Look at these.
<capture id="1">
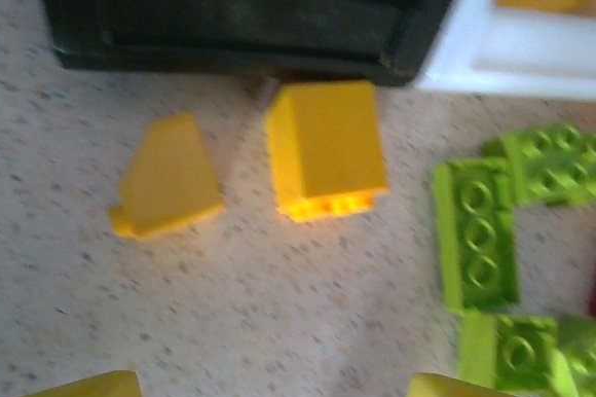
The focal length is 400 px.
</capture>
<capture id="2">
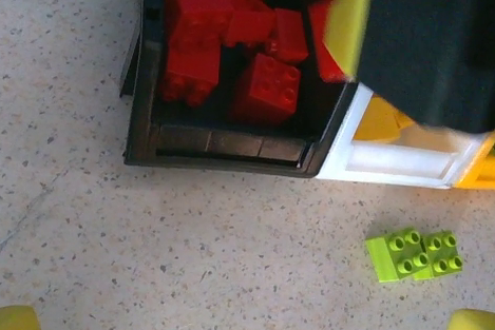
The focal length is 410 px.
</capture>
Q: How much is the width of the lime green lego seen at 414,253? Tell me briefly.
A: The lime green lego seen at 414,253 is approximately 3.6 cm in width.
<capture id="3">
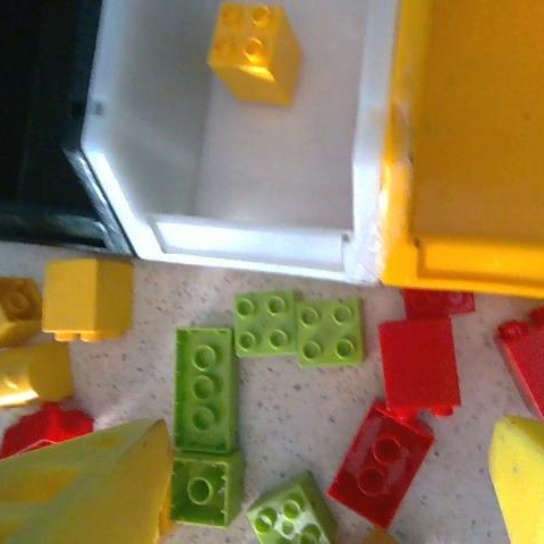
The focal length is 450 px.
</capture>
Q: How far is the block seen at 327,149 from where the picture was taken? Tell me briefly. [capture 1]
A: From where the picture was taken, the block seen at 327,149 is about 13.1 cm away.
